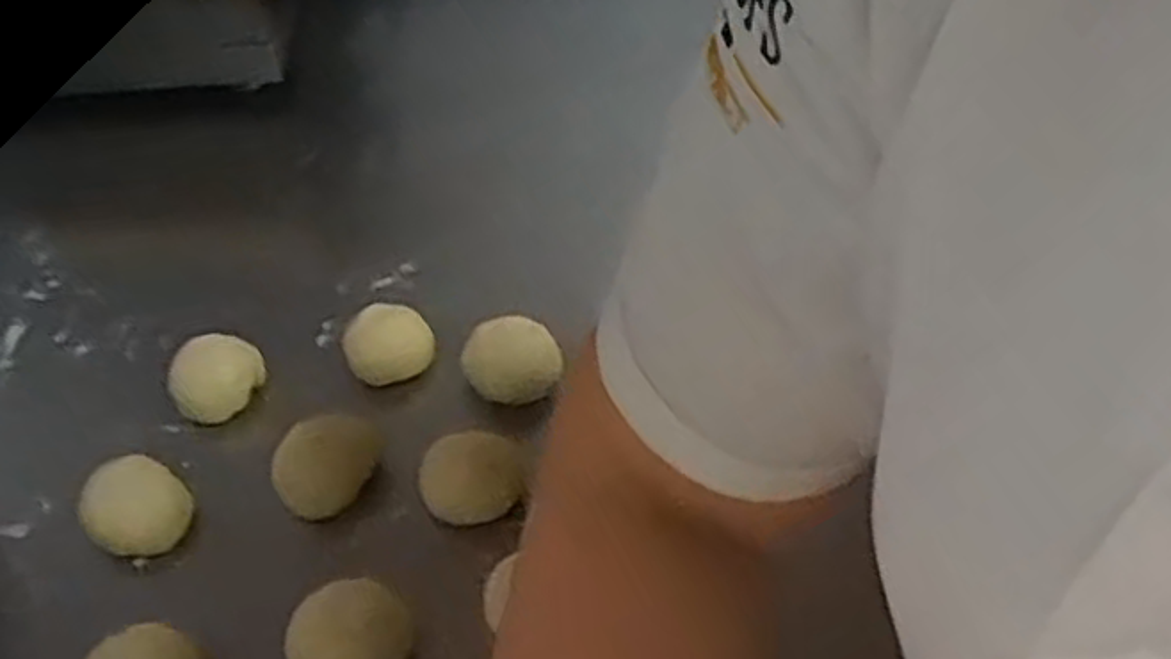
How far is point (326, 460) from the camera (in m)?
0.60
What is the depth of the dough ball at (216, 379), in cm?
66.7
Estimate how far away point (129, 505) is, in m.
0.57
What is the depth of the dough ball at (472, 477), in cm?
60.5
